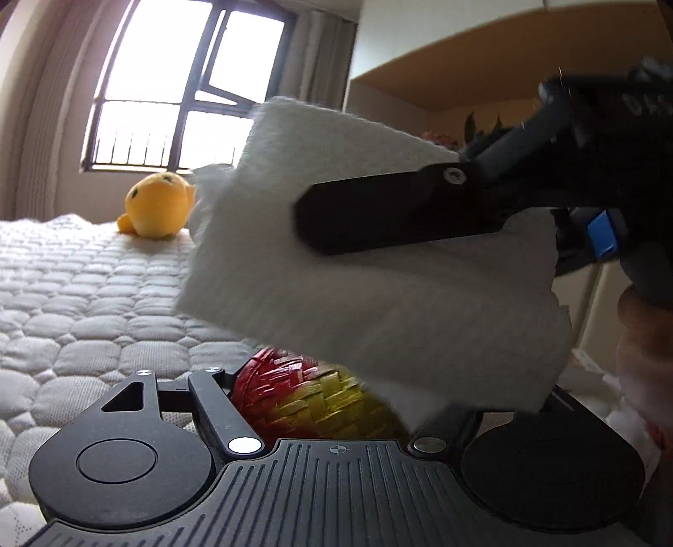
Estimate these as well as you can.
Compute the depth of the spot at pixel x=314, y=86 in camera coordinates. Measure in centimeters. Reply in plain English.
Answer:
The spot at pixel x=314, y=86 sits 194.5 cm from the camera.
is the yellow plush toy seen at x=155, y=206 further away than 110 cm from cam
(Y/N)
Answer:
N.
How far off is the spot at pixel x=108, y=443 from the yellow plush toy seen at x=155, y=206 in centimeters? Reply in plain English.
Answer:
Measured in 3D, the distance from the yellow plush toy seen at x=155, y=206 to the spot at pixel x=108, y=443 is 88.8 cm.
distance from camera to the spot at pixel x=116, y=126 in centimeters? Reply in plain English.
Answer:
From where the picture was taken, the spot at pixel x=116, y=126 is about 153.5 cm away.
